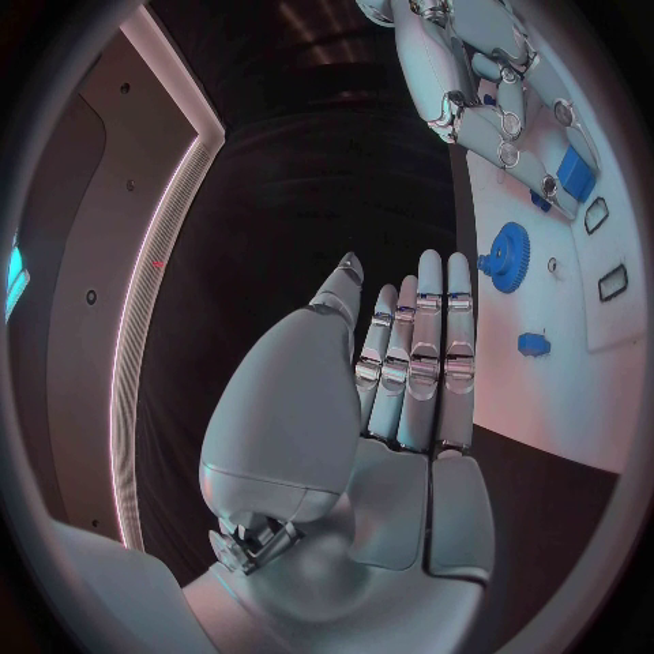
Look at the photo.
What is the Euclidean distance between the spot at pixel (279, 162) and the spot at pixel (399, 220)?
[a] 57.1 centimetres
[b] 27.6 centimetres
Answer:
a
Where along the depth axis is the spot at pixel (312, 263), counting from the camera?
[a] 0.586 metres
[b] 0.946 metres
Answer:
a
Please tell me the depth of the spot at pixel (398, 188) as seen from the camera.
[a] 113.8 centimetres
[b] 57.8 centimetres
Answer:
b
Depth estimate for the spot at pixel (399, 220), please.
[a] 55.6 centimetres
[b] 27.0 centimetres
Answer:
a
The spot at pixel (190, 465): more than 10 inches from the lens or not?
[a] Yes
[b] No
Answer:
a
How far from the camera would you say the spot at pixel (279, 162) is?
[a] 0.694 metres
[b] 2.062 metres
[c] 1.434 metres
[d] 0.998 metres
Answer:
a
